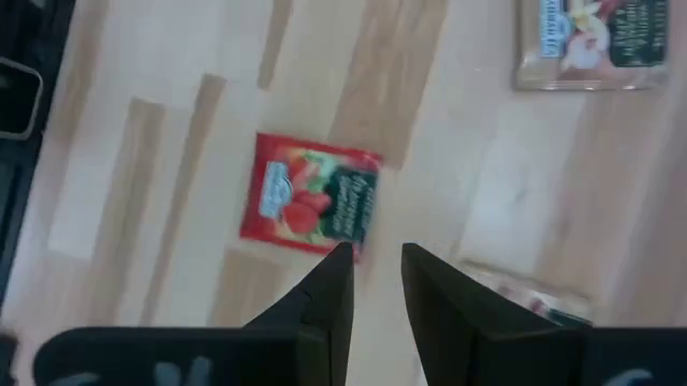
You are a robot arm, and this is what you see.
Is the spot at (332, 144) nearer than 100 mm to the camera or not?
No
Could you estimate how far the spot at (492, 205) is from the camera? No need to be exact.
~20 cm
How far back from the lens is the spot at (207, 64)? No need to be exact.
~22 cm
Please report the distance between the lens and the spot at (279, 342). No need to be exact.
~4 cm
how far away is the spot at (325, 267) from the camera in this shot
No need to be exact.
~9 cm
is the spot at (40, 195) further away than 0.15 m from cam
Yes
